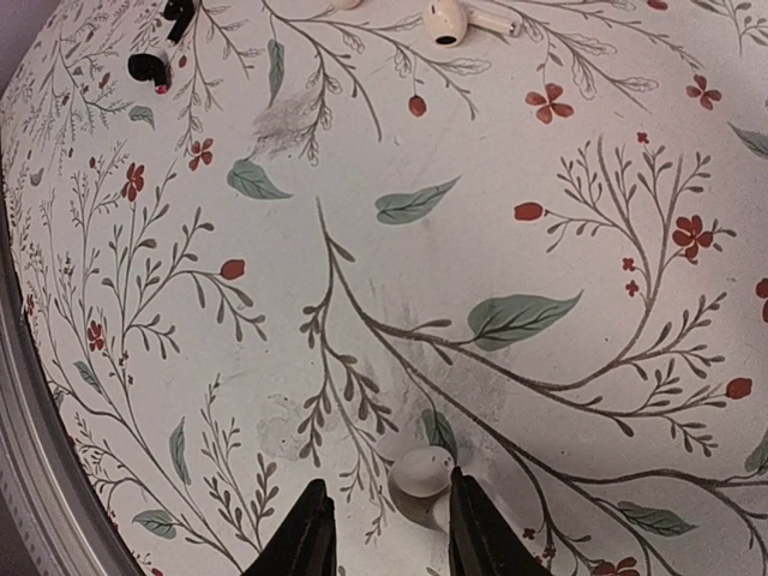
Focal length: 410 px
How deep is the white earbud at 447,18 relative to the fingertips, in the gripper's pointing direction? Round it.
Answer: That'd be 7 cm.
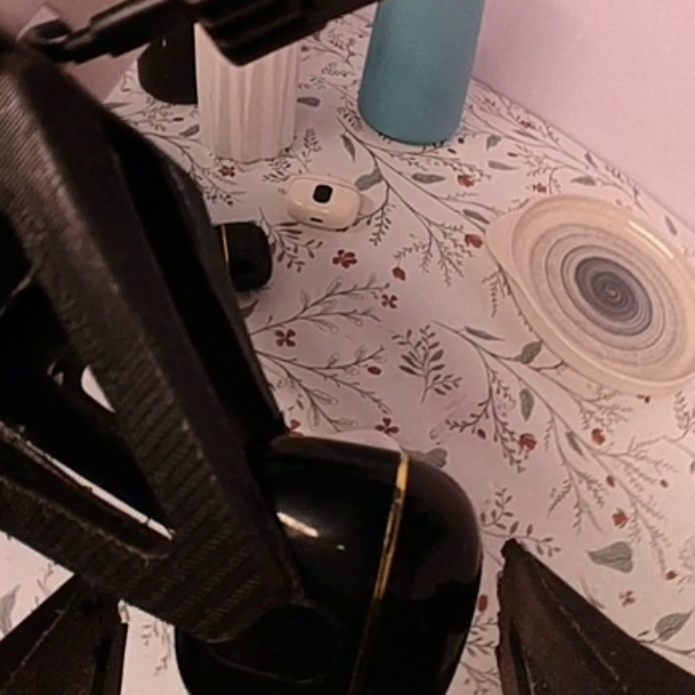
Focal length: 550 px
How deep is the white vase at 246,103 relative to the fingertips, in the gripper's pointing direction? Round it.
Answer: That'd be 36 cm.
